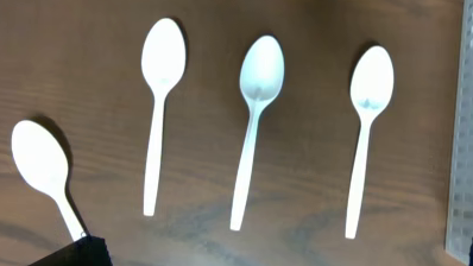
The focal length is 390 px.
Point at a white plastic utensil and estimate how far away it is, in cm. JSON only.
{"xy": [263, 69], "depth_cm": 33.4}
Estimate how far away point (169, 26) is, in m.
0.334
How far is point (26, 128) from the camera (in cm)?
31.6
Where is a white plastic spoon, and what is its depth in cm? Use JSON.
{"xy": [41, 160], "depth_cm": 31.6}
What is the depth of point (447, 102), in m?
0.354
